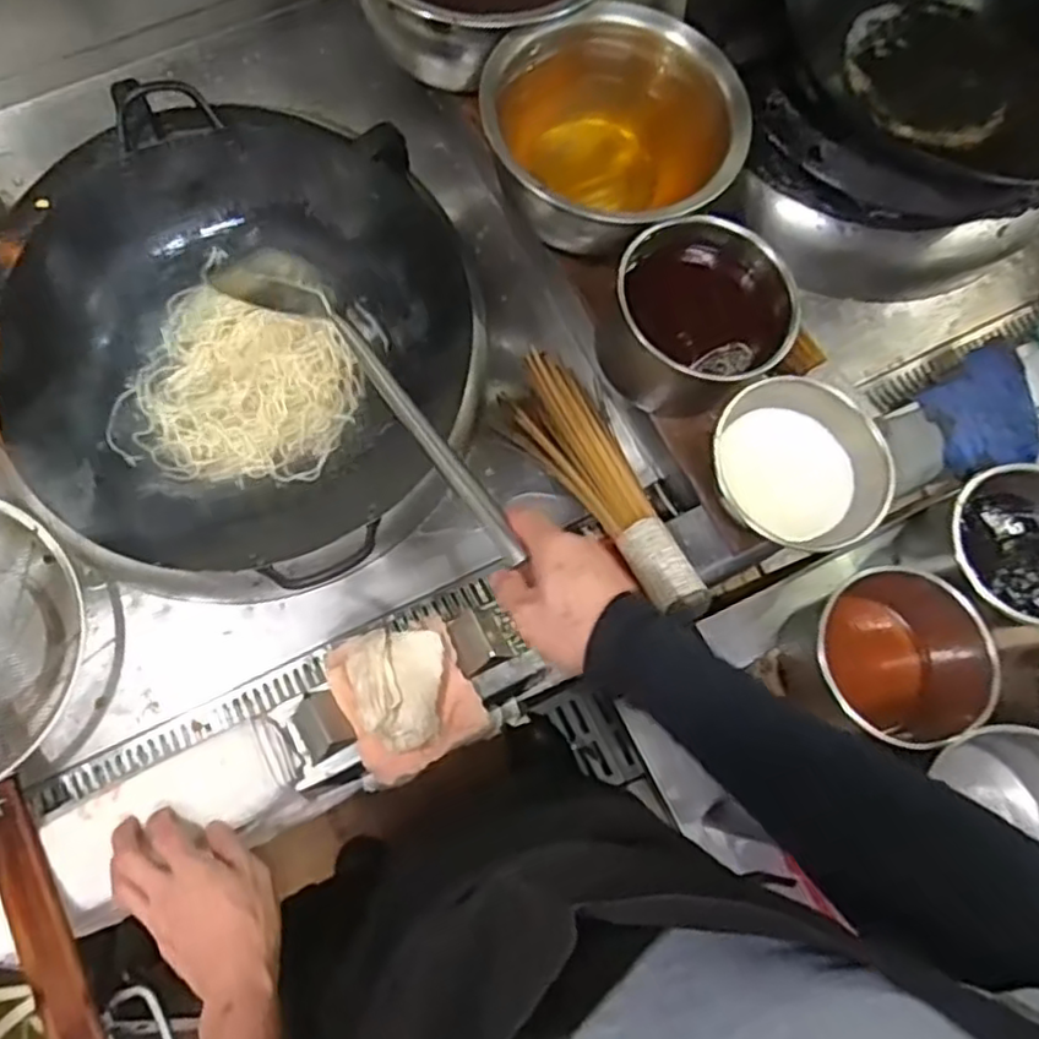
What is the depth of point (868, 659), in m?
0.686
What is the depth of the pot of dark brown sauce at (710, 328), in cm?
78.2
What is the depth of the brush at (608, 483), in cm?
77.7
